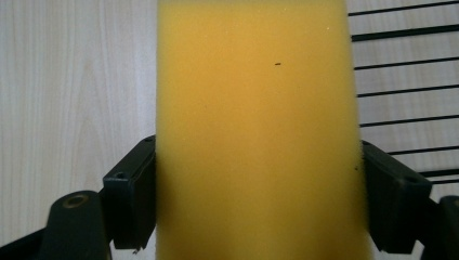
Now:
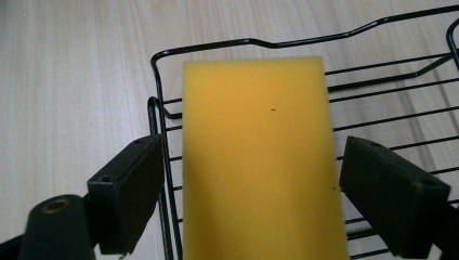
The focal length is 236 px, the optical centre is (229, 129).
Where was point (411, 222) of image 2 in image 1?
on the gripper
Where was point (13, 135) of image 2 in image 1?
[152, 52]
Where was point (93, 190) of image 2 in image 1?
on the gripper
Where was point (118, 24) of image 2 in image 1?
out of view
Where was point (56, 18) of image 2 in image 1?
out of view
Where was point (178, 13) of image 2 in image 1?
out of view
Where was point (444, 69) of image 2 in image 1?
out of view
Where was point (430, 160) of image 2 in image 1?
out of view
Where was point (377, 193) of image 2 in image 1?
on the gripper
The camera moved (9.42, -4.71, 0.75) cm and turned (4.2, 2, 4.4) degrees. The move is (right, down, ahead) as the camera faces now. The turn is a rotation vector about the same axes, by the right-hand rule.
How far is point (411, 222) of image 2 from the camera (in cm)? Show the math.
Match in image 1: it moves with the camera, so can't triangulate
Depth ≈ 5.6 cm
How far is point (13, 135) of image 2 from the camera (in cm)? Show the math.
Match in image 1: (152, 52)
Lens distortion: small
Without the rotation = (152, 52) rotated by (-4.2, -2, -4.4) degrees = (139, 76)
Disparity in x = 139 - 13 = 126 px
Pixels from centre = 139 - 229 = -90 px
Depth = (focal length * move right - pixels from centre * move ahead) / disparity = (236 * 9.42 - (-90) * 0.75) / 126 = (2223.12 - (-67.5)) / 126 = 2290.62 / 126 = 18.2 cm
